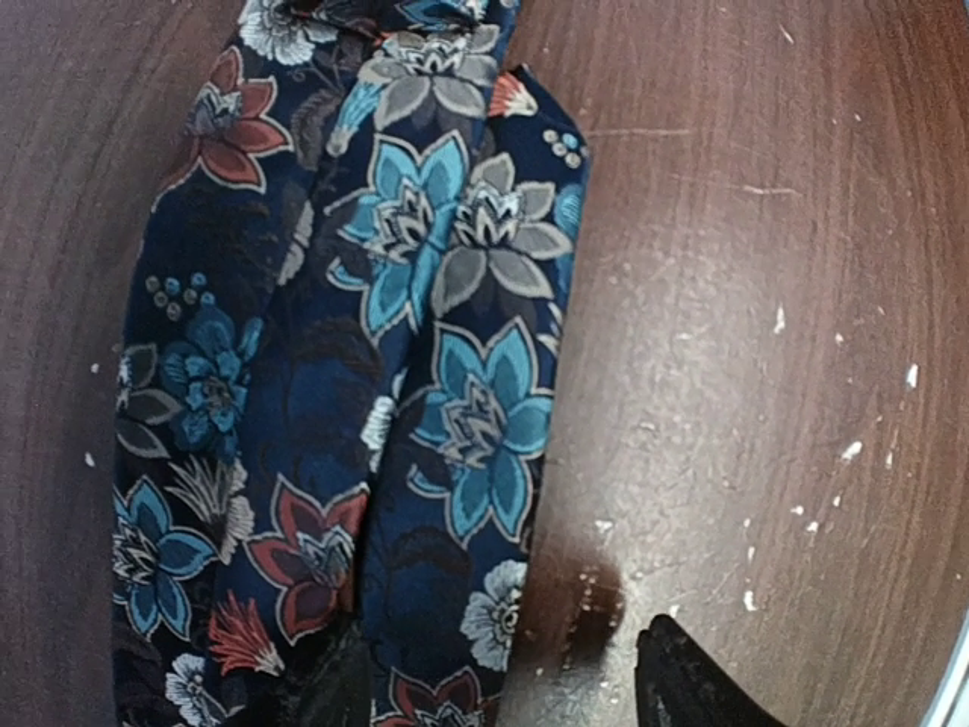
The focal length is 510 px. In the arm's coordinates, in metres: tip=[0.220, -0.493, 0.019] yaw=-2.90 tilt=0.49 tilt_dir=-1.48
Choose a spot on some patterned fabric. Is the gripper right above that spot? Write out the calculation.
Patterned fabric: at (348, 302)
Where the gripper would land: (502, 640)
Gap right in the image: about -0.029 m
Gap up in the image: about 0.067 m
Image right, in the arm's axes = (cos(yaw), sin(yaw)) = (cos(-2.90), sin(-2.90)) = (-0.971, -0.239)
Image up, in the arm's axes = (-sin(yaw), cos(yaw)) = (0.239, -0.971)
Move = gap right * image right + gap up * image up = -0.029 * (-0.971, -0.239) + 0.067 * (0.239, -0.971) = (0.044, -0.058) m
New position = tip + move = (0.220, -0.493) + (0.044, -0.058) = (0.264, -0.551) m
Length of the move = sqrt(0.044^2 + (-0.058)^2) = 0.073 m
Lined up (within 0.02 m)? 0.073 >= 0.02, so no
